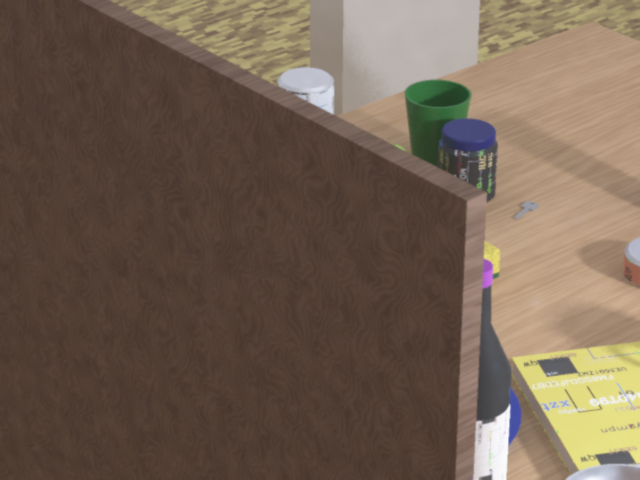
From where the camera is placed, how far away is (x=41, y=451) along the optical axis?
225.7 centimetres

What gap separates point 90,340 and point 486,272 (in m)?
0.379

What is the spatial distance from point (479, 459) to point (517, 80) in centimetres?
111.5

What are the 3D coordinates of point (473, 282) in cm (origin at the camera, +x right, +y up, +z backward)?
(11.4, -3.1, -164.9)

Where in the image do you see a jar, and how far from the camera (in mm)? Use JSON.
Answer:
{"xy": [470, 153], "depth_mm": 2802}

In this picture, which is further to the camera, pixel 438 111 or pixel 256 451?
pixel 438 111

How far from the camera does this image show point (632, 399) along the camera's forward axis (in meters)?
2.410

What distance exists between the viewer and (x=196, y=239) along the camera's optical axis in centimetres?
190.5

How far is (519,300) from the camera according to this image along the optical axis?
2638mm

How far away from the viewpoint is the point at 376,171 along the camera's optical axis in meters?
1.680

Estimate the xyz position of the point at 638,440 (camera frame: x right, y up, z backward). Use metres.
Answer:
(0.335, -0.211, -2.341)

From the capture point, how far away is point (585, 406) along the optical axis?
2.397 m

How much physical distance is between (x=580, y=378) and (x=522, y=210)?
42.9 cm

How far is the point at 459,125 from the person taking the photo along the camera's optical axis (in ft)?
9.299

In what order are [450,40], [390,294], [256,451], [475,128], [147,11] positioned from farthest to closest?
1. [147,11]
2. [450,40]
3. [475,128]
4. [256,451]
5. [390,294]

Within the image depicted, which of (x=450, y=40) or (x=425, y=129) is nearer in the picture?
(x=425, y=129)

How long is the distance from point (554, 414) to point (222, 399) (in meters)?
0.547

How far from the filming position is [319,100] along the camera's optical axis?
2902 millimetres
